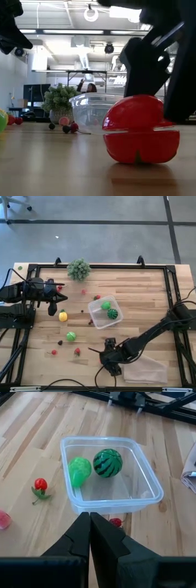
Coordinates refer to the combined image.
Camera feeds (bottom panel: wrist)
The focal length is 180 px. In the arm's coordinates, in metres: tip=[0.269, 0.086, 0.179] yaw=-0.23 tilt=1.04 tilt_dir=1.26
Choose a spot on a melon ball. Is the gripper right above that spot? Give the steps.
Melon ball: pixel (108, 462)
Spot straight below the gripper: (66, 587)
Gap right in the picture ≈ 0.070 m
Gap up in the picture ≈ 0.217 m
Picture right, in the arm's axes = (cos(yaw), sin(yaw)) = (cos(-0.23), sin(-0.23)) = (0.974, -0.228)
Picture up, in the arm's axes = (-sin(yaw), cos(yaw)) = (0.228, 0.974)
Move = gap right · picture right + gap up · picture up = 0.070 · (0.974, -0.228) + 0.217 · (0.228, 0.974) = (0.118, 0.195) m
Target = tip + move = (0.269, 0.086) + (0.118, 0.195) = (0.387, 0.281) m
Length of the move = √(0.118² + 0.195²) = 0.228 m
Lined up (within 0.02 m)? 0.228 ≥ 0.02, so no
